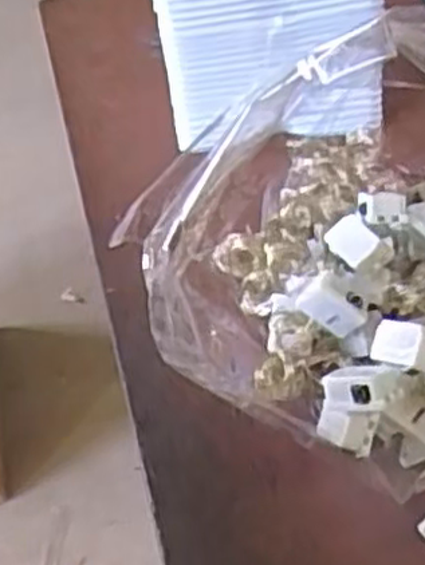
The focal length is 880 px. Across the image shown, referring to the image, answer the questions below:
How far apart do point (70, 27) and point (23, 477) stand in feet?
2.478

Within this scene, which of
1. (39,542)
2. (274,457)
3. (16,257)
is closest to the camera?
(274,457)

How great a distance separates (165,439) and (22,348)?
1147 millimetres

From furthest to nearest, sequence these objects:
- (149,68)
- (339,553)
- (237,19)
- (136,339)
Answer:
(149,68)
(237,19)
(136,339)
(339,553)

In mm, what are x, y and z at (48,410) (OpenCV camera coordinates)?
(-254, 198, 1378)

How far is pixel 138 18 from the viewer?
2.363 feet

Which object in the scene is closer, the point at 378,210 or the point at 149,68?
the point at 378,210

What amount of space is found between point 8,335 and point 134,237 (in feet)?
3.879

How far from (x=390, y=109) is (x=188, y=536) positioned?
1.058 ft

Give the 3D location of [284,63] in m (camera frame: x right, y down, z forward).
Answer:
(0.043, -0.130, 0.520)

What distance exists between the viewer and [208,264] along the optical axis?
42.7 cm

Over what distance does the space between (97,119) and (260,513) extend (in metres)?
0.339

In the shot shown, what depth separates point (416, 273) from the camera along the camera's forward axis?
0.380m

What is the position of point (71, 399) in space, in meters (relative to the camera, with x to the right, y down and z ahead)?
(-0.224, 0.186, 1.411)

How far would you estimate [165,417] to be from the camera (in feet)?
1.374

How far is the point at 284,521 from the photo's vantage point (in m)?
0.367

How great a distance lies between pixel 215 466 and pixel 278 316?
0.072 m

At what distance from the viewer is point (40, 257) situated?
5.951 ft

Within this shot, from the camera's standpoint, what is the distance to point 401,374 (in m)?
0.354

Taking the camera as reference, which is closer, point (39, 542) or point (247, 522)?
point (247, 522)

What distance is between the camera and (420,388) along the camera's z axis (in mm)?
351

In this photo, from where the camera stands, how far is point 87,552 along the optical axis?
1195 mm
